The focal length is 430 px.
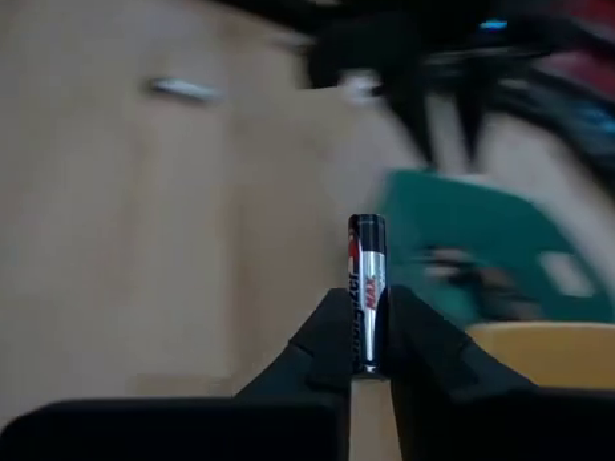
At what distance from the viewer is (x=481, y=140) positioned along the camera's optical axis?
293 mm

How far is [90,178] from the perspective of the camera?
0.753 feet

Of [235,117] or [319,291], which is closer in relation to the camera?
[319,291]

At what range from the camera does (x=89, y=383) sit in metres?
0.163

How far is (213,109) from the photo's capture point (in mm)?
319

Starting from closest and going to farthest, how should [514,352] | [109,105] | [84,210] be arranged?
[514,352] → [84,210] → [109,105]

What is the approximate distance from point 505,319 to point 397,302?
20.8 cm

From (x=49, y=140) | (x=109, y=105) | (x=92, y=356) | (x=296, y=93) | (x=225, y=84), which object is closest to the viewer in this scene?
(x=92, y=356)

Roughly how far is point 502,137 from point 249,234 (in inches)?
16.55

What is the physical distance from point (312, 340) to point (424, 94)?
226 millimetres

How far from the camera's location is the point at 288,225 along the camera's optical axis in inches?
10.51

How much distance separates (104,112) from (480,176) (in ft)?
1.119

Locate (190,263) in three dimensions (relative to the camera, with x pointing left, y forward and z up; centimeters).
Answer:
(5.8, 21.8, -1.7)

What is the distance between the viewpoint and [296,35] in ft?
1.595

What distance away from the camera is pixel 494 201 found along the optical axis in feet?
0.927

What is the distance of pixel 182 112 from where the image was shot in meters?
0.301

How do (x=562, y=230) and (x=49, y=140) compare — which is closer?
(x=49, y=140)

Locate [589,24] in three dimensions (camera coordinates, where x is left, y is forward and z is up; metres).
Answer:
(-1.895, 2.832, 1.385)

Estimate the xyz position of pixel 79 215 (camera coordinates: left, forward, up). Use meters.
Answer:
(0.110, 0.211, 0.007)

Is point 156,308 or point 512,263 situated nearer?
point 156,308

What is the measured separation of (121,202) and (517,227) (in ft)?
0.835

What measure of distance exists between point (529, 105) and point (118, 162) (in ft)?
1.991

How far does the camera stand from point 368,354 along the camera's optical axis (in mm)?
89
